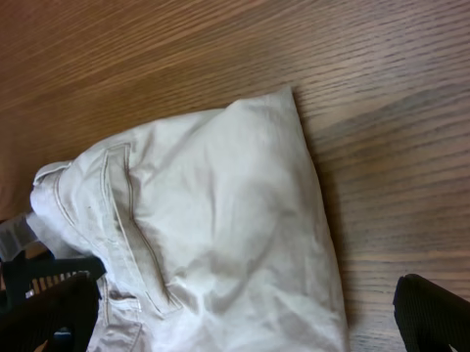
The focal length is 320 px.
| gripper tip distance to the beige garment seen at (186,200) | 7.4 inches |
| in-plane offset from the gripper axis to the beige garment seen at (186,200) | 2.1 inches left, 2.5 inches down |
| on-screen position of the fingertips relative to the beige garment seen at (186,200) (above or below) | below |
